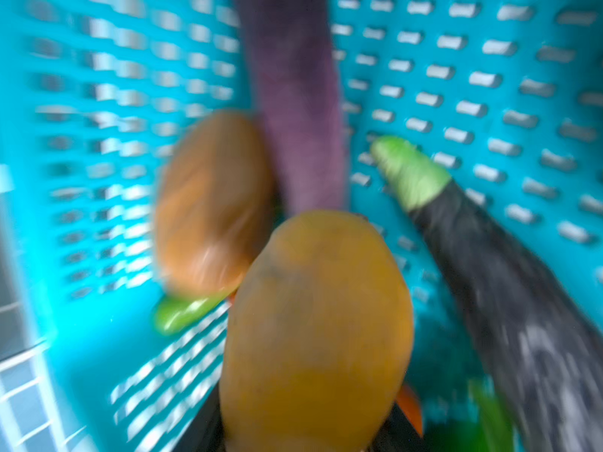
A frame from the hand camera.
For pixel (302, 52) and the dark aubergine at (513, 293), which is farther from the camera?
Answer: pixel (302, 52)
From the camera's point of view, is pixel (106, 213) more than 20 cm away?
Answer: nope
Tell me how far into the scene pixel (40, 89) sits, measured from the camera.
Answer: about 9.6 cm
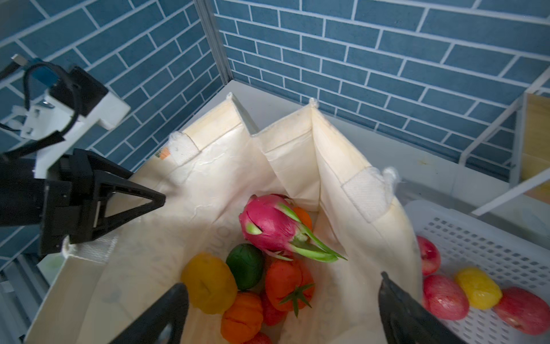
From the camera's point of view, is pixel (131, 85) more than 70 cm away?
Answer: nope
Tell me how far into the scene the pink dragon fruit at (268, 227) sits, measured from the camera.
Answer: about 28.3 cm
